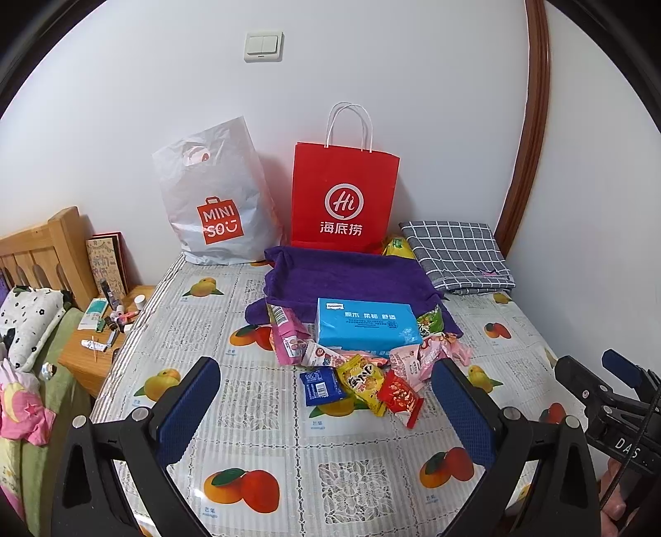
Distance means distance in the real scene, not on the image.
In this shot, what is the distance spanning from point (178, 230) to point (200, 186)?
128 mm

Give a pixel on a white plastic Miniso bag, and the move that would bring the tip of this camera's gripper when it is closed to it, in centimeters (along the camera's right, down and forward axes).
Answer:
[215,198], offset (-22.2, -21.3, 32.7)

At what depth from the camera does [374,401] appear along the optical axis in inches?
11.60

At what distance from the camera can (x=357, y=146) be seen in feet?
1.83

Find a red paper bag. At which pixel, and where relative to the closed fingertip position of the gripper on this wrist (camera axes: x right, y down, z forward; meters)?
(345,198), offset (0.043, -0.225, 0.396)

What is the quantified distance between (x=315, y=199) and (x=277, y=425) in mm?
439

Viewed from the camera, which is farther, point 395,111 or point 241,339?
point 395,111

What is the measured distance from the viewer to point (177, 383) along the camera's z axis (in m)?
0.30

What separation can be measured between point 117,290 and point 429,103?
1.10 m

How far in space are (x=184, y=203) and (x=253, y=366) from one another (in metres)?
0.37

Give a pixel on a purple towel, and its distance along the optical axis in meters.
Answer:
(347,275), 0.567 meters

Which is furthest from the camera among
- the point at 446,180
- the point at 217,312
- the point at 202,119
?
the point at 446,180

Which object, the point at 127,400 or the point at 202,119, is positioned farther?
the point at 202,119

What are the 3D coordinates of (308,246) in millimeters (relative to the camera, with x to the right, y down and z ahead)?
(-40, -95, 593)

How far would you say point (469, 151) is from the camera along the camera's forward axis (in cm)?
56.7

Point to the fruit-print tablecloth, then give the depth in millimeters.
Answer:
(265,438), 256 millimeters

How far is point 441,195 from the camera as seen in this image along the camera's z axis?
648 mm

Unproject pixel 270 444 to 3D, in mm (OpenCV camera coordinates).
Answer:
(-65, 184, 251)

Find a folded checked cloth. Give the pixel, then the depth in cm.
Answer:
(457,256), 62.8 cm

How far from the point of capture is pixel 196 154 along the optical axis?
1.245ft

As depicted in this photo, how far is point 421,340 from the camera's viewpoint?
0.35 metres

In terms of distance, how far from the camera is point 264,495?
0.20 meters

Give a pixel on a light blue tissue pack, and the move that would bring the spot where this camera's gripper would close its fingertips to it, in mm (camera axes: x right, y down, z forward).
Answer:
[366, 324], offset (58, 19, 227)
